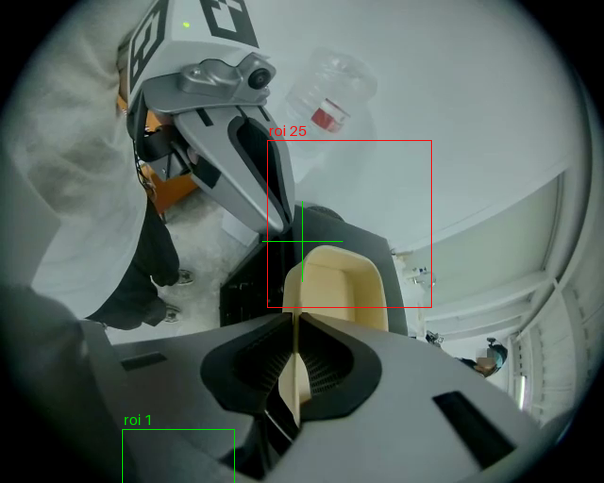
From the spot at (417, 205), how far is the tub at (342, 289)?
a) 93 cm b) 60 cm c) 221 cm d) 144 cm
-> a) 93 cm
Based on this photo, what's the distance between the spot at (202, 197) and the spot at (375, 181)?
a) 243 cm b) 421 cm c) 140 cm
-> c) 140 cm
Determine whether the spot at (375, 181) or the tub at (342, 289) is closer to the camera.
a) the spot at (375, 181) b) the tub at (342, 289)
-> b) the tub at (342, 289)
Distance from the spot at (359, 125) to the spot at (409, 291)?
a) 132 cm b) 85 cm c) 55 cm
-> a) 132 cm
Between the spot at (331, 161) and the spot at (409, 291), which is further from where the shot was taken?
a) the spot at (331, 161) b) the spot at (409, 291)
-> b) the spot at (409, 291)
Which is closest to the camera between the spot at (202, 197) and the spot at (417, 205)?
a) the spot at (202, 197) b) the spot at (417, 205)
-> b) the spot at (417, 205)
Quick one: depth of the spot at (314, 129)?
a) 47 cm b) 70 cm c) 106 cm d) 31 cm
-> a) 47 cm
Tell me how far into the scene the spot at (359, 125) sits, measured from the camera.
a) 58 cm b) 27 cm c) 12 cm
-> a) 58 cm
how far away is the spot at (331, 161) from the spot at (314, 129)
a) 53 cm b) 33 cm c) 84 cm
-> b) 33 cm
